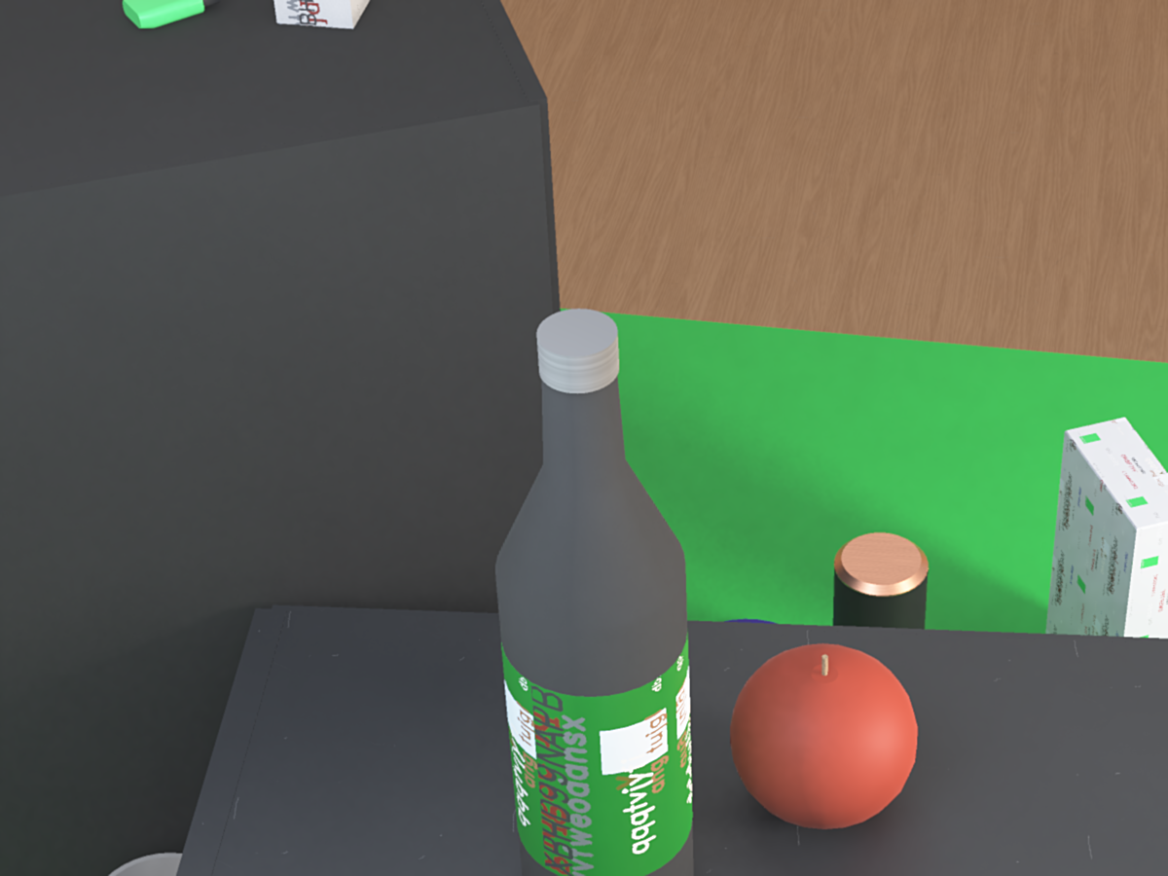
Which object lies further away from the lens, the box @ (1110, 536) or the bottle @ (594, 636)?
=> box
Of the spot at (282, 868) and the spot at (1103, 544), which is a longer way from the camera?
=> spot at (1103, 544)
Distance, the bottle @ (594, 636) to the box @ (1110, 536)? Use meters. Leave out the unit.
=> 0.54
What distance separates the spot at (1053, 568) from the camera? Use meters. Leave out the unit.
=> 1.53
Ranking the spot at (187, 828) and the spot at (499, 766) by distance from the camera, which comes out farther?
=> spot at (187, 828)
